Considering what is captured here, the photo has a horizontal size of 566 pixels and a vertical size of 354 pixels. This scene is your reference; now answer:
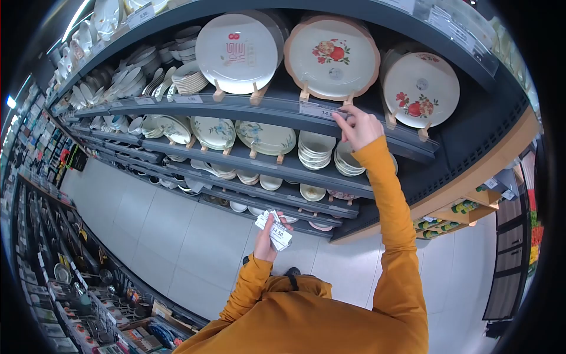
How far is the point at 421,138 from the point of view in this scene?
33.1 centimetres

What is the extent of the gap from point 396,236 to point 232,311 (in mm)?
424

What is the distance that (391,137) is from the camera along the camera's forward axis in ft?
1.144

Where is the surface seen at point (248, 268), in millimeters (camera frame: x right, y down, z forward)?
(-59, 214, 400)

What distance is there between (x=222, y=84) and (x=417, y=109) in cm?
50.7

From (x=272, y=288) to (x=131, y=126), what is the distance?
1.057 metres

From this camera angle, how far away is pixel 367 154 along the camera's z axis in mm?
291

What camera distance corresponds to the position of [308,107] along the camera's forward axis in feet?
1.153

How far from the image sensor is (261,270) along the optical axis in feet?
1.296

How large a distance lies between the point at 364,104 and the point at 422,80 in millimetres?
191

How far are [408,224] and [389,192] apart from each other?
0.092 meters

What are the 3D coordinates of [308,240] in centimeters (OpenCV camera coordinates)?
(30.4, 51.0, 146.4)

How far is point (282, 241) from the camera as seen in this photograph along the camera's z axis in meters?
0.420

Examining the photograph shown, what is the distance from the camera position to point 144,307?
1.037 meters

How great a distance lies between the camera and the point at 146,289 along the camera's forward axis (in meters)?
1.245

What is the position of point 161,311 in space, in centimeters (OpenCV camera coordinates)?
(-99.9, 117.5, 106.3)

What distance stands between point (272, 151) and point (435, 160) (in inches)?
21.23

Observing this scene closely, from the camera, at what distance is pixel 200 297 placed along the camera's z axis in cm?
130.9
